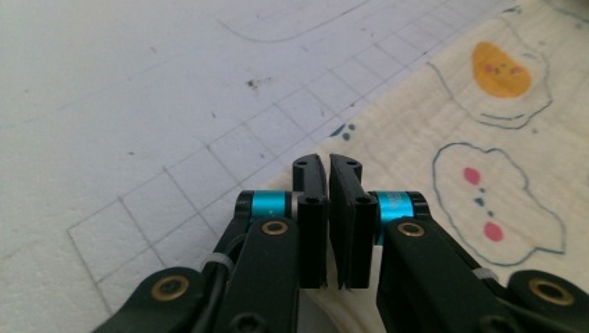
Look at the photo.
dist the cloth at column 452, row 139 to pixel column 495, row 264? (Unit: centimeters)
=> 5.6 cm
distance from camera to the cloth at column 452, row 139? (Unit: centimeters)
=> 13.4 cm
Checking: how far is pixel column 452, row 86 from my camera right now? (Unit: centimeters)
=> 15.4 cm
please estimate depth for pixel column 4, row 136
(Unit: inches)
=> 4.9 in
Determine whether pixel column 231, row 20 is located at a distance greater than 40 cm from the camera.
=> no
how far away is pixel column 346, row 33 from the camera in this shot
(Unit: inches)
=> 7.3 in
